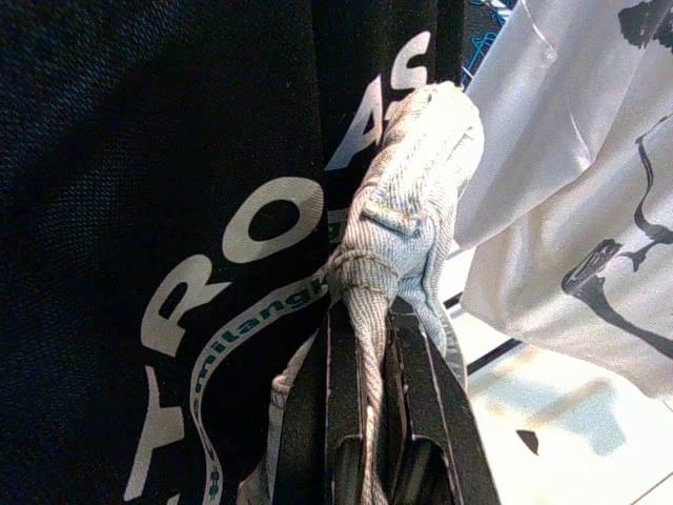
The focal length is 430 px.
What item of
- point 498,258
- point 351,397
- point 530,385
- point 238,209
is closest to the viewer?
point 351,397

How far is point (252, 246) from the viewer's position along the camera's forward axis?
112mm

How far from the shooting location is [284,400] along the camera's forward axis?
0.09 meters

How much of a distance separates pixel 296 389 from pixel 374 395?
14 millimetres

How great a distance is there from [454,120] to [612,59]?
0.34 meters

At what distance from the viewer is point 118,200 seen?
8.5 cm

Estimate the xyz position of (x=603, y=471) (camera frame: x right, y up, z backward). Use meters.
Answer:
(0.481, -0.413, -0.778)

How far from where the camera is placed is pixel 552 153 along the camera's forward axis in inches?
16.87

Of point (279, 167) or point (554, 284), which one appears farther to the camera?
point (554, 284)

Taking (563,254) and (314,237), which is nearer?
(314,237)

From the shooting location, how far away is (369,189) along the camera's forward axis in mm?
94

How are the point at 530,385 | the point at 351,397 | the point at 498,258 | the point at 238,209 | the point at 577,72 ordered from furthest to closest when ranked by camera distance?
the point at 530,385
the point at 498,258
the point at 577,72
the point at 238,209
the point at 351,397

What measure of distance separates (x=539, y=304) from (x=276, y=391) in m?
0.53

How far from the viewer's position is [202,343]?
12.6 centimetres

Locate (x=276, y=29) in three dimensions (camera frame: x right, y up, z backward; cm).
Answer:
(-1.1, 3.8, -7.4)

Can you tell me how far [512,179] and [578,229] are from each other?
0.09 m

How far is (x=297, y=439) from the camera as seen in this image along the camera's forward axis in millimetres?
69

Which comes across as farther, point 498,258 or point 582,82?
point 498,258

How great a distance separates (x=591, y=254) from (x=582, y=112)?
0.538 feet

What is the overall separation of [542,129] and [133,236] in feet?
1.43

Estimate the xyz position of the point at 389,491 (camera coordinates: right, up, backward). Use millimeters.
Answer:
(8, -41, -72)

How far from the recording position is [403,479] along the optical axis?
0.07m

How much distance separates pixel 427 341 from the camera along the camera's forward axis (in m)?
0.08
